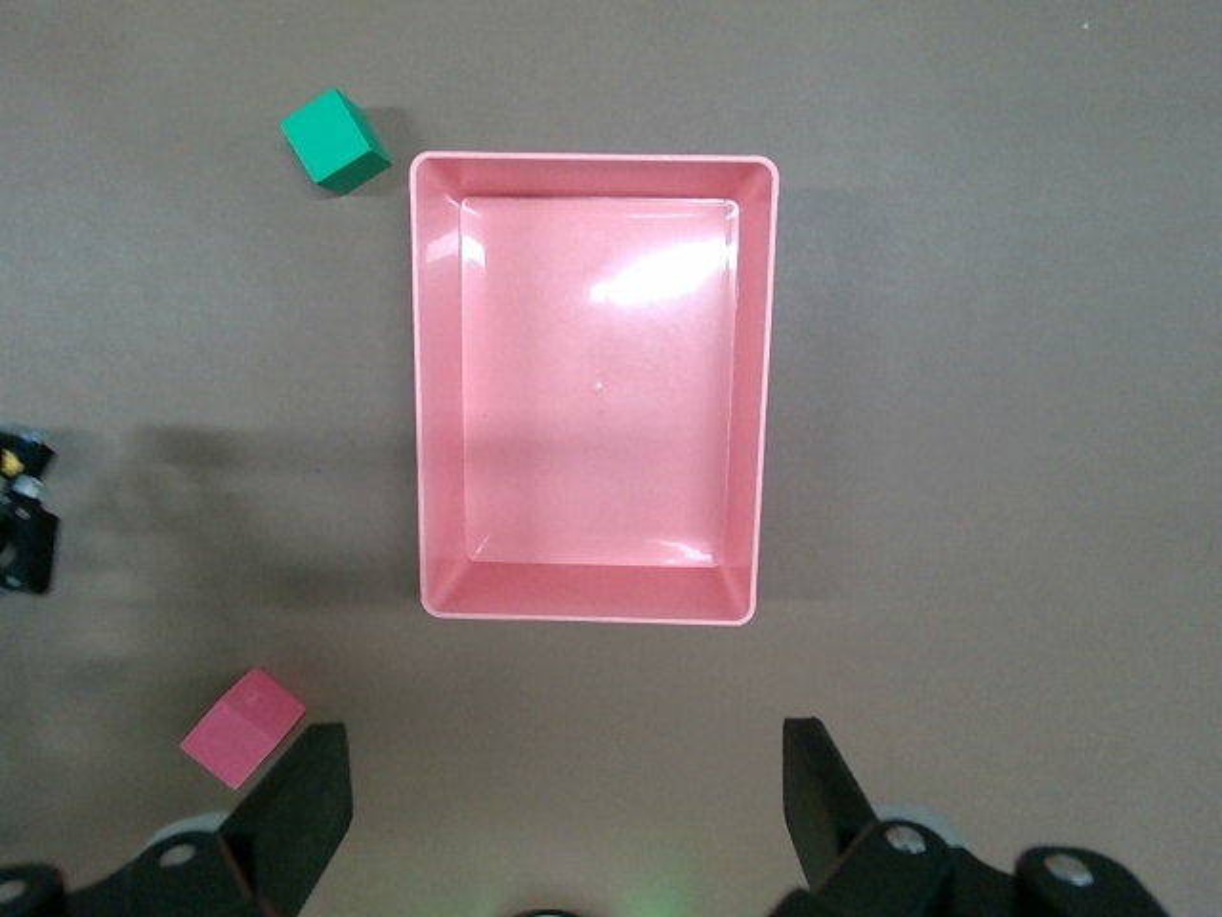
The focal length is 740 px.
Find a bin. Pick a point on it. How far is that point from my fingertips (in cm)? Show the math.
Where the fingertips would meet: at (566, 730), depth ≈ 16.4 cm
Bin: at (438, 383), depth ≈ 54.5 cm
Ahead = object depth − fingertip depth = 54.5 − 16.4 = 38.1 cm
Right of the fingertips ≈ -12.0 cm
Down from the fingertips ≈ -11.8 cm
Total distance = √(ahead² + right² + down²) = √(38.1² + (-12.0)² + (-11.8)²) = 41.7 cm
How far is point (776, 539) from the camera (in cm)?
62.0
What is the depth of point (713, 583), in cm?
59.7
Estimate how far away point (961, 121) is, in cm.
55.7
